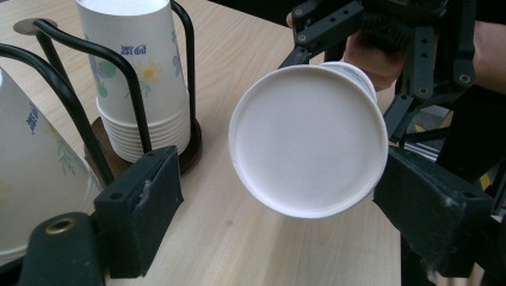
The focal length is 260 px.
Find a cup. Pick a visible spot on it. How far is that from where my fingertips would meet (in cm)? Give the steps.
Where the fingertips would meet: at (275, 160), depth ~ 11.4 cm
Cup: at (308, 140), depth ~ 8.7 cm
Forward = object depth - fingertip depth = 8.7 - 11.4 = -2.7 cm
Right of the fingertips ~ 0.9 cm
Down from the fingertips ~ -0.9 cm
Straight-line distance = sqrt(forward**2 + right**2 + down**2) = sqrt((-2.7)**2 + 0.9**2 + (-0.9)**2) = 3.0 cm
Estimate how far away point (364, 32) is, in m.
0.18
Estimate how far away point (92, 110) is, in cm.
27.9
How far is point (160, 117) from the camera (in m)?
0.20
